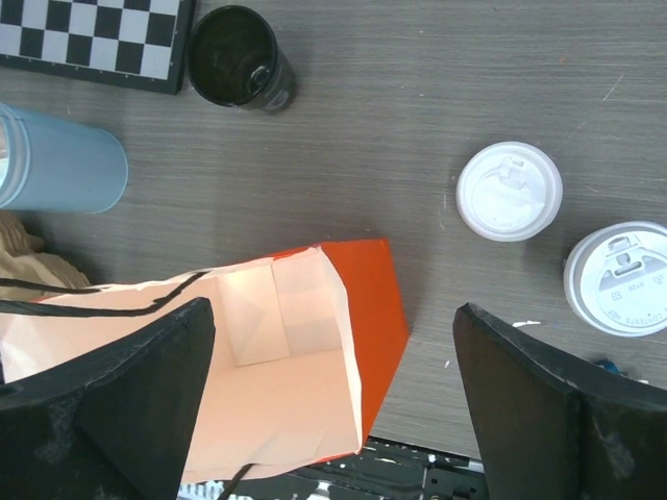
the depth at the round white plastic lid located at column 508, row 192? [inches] 16.6 inches
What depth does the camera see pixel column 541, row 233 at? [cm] 44.3 centimetres
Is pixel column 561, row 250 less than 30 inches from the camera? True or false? true
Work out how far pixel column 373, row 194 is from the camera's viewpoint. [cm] 48.4 centimetres
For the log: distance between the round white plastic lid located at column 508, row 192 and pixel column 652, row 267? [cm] 13.6 centimetres
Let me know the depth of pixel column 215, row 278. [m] 0.530 metres
